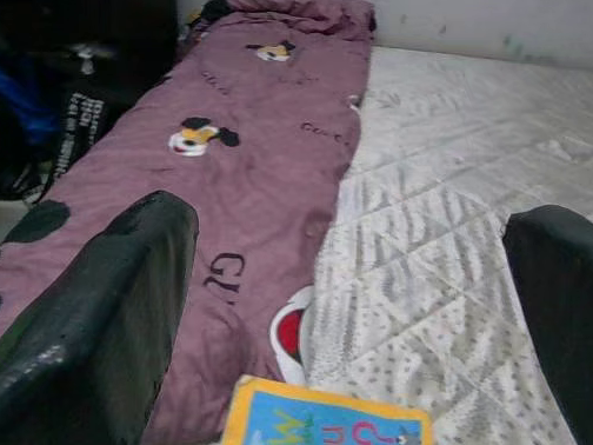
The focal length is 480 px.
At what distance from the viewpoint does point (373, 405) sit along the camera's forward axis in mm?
467

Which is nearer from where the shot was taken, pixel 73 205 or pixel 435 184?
pixel 73 205

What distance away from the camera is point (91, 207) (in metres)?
0.67

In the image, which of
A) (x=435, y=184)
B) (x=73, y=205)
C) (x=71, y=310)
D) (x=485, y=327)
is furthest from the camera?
(x=435, y=184)

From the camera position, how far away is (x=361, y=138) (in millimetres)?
923

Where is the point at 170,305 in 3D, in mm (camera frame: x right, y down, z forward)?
(-23, 15, 88)

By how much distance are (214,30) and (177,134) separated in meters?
0.58

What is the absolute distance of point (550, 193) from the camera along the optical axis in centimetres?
80.5

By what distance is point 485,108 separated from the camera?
1080 mm

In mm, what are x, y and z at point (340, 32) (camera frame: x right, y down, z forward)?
(121, -524, 1301)

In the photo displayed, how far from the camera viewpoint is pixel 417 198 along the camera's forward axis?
2.524 feet

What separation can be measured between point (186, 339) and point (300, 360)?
0.12 meters

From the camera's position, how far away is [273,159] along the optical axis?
788 mm

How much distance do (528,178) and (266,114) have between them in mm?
496

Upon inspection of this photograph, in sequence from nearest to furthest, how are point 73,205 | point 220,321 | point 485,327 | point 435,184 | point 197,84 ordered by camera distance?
point 220,321
point 485,327
point 73,205
point 435,184
point 197,84

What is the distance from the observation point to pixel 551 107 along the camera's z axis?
3.653 feet

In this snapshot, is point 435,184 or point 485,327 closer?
point 485,327

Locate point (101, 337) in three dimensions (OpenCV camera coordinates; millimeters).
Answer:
(-24, 14, 62)

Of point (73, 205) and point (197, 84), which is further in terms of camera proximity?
point (197, 84)

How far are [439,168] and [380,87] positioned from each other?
14.80 inches

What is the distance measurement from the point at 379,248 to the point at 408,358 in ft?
0.58

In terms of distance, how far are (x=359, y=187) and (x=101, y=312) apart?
736 millimetres

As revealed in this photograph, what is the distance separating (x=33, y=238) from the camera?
617mm
